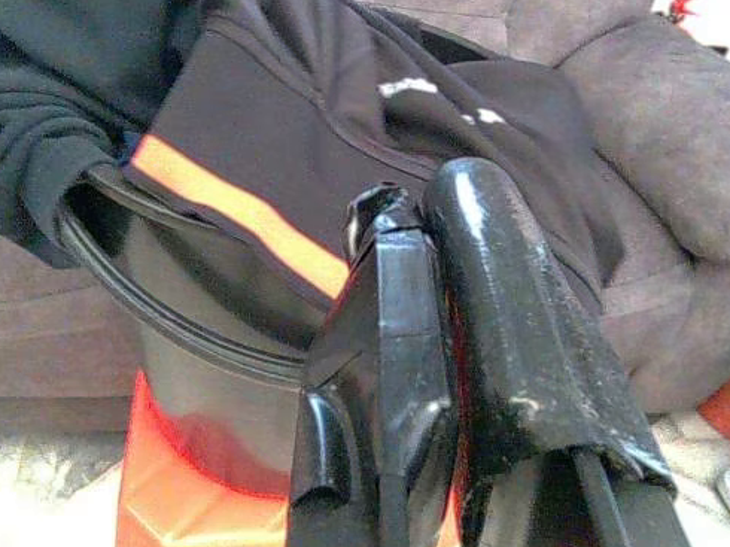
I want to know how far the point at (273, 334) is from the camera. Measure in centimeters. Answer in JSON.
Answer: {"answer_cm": 28.0}
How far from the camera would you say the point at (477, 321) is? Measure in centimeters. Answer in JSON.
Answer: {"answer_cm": 6.2}
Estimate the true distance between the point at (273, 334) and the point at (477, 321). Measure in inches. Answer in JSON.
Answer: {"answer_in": 8.9}
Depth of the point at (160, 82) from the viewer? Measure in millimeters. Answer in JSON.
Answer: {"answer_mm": 282}
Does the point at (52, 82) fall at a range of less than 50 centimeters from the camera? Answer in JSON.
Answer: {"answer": true}
